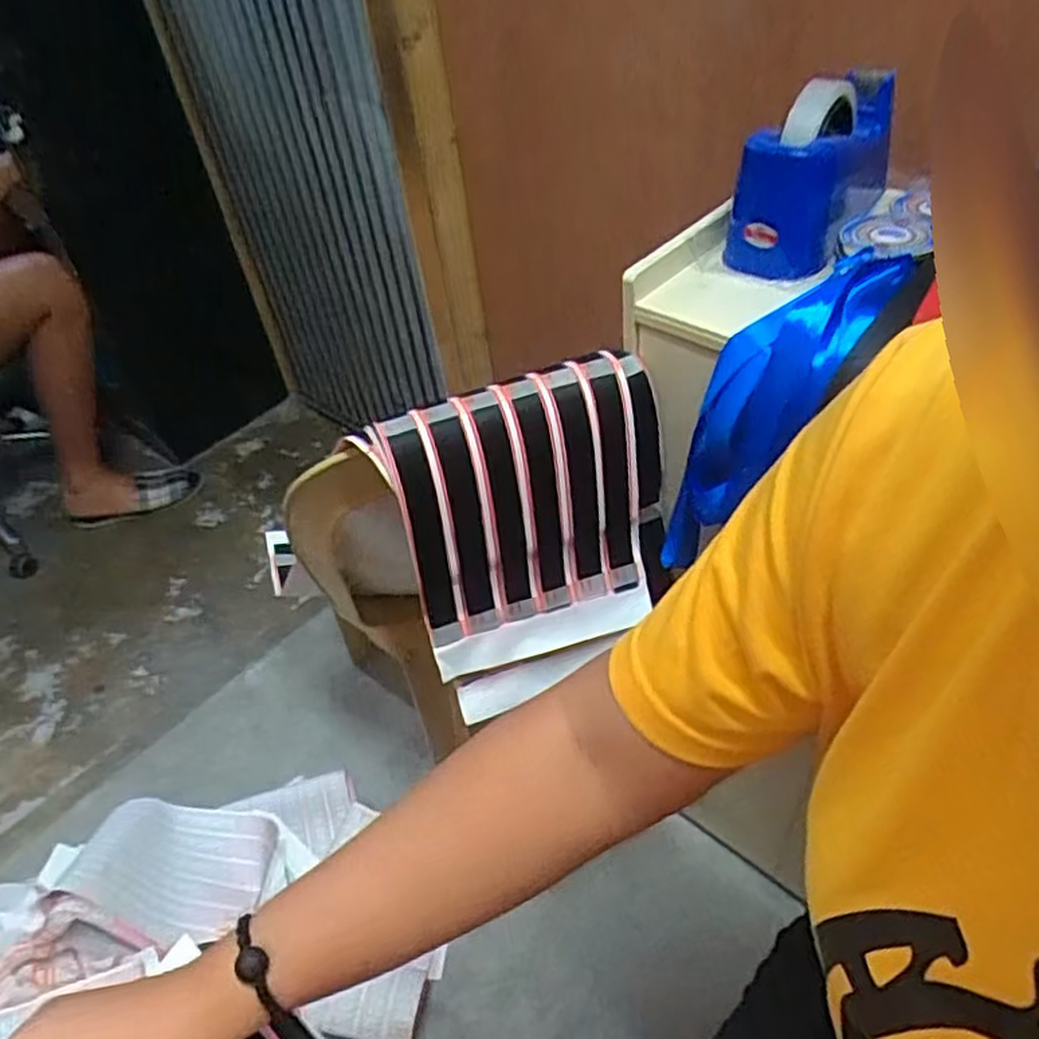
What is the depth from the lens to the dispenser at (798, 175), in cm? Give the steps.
Edge pixels: (828, 77), (794, 281)
True size parallel to the image plane ~ 18.2 cm
Size in pixels = sqrt((828 - 794)**2 + (281 - 77)**2) = 207 px
Focal length ~ 780 px
Depth = focal length * true size / size in pixels = 780 * 18.2 / 207 = 68.6 cm
